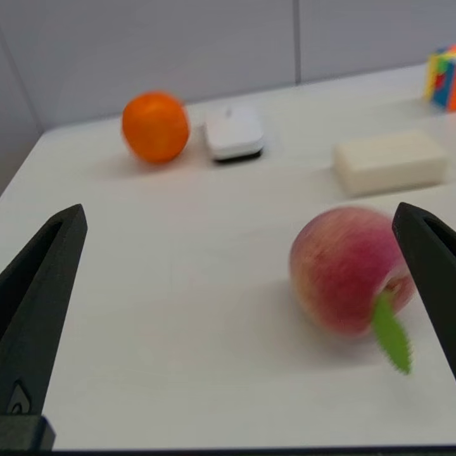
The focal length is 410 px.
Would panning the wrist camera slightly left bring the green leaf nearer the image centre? no
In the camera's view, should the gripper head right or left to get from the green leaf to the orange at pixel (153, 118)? left
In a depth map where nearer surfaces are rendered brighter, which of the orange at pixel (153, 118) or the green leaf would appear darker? the orange
